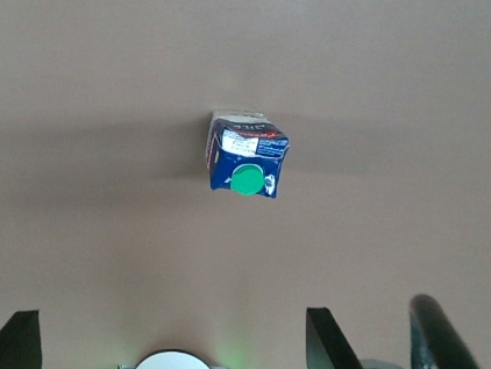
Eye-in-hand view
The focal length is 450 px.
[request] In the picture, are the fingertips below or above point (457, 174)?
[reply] Below.
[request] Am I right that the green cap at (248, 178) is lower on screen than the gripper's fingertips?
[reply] No.
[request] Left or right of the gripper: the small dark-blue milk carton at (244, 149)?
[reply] Right.
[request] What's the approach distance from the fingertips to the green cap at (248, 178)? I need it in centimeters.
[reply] 29.1 centimeters.
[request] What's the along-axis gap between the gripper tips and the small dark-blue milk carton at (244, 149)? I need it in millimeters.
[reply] 292 millimeters.
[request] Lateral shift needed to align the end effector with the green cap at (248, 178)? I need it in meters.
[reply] Right 0.059 meters.
